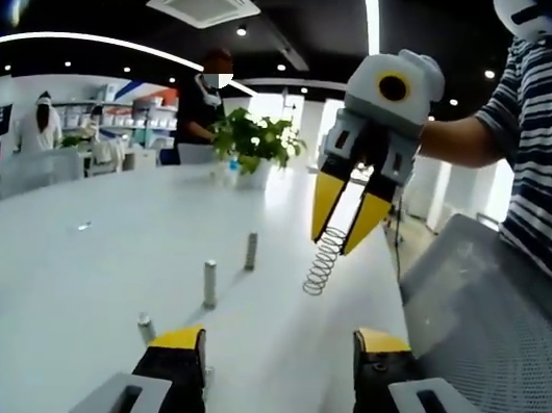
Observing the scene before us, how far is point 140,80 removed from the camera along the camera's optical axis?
3.69 metres

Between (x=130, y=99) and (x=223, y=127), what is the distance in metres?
4.65

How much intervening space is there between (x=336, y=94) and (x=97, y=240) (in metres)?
5.48

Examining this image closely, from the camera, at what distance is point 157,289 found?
228mm

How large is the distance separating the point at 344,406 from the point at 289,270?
222mm

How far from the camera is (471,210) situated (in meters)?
3.01

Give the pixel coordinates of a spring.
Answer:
[321,265]

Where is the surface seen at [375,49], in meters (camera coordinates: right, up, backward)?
(1.222, 2.059, -2.088)

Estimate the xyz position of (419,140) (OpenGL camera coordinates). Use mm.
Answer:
(134, 66, -171)

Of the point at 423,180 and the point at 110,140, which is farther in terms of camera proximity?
the point at 423,180

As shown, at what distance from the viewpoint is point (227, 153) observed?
0.89 m

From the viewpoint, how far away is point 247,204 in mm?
656

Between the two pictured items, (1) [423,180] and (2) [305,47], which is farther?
(1) [423,180]

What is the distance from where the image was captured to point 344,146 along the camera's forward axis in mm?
168

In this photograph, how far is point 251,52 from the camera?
3689 mm

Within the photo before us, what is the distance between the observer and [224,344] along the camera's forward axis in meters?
0.17

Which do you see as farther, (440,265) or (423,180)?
(423,180)

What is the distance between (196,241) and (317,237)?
289 millimetres
